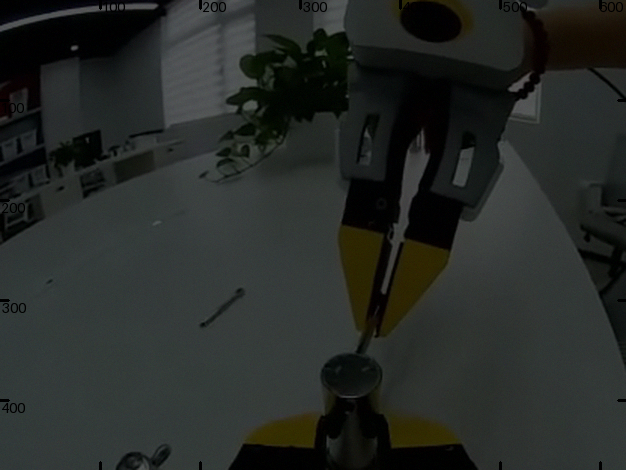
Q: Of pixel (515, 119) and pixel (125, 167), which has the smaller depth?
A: pixel (515, 119)
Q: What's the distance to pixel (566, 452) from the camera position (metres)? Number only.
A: 0.1
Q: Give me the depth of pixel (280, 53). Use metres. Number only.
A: 0.7
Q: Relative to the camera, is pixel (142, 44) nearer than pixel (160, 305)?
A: no
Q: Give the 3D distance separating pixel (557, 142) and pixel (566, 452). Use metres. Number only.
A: 2.3
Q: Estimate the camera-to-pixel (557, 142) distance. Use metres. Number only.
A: 1.7
